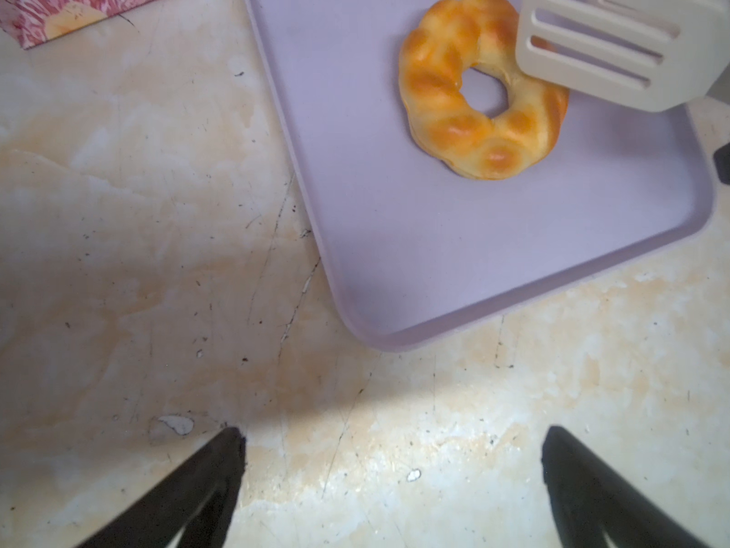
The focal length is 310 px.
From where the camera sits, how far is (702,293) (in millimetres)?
196

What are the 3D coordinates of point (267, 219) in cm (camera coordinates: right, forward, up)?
(-5.4, 17.9, 2.9)

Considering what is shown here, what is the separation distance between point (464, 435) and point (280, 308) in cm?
12.5

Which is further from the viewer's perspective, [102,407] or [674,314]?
[674,314]

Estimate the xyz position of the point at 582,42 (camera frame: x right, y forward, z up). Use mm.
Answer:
(100, 131, 99)

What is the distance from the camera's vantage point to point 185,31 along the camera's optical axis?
7.33 inches

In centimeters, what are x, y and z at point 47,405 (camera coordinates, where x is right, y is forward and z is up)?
(-15.0, 16.2, -5.8)

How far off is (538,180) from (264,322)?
0.613ft

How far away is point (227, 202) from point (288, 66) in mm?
83

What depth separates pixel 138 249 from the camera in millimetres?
172

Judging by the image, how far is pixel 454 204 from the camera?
185 millimetres

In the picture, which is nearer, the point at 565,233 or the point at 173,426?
the point at 173,426

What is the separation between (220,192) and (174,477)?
0.447 ft

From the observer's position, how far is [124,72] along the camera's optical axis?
181 millimetres

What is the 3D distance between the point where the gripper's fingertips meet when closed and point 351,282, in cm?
9.5

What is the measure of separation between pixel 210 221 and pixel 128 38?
10.7 cm

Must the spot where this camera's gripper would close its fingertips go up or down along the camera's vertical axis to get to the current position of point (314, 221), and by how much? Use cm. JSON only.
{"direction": "up", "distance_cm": 7.6}

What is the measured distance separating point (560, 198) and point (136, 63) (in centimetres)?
26.2

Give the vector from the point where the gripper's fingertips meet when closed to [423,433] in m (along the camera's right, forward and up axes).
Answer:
(0.026, 0.079, -0.034)

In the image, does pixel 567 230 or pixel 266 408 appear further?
pixel 567 230

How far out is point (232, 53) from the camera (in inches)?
7.36

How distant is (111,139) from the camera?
0.177 metres

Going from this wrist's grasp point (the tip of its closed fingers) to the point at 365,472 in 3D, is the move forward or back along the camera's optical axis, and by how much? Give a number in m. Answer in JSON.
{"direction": "forward", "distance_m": 0.075}

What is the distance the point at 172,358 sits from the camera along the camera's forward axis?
16.8 centimetres

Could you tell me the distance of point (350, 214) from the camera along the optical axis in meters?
0.180
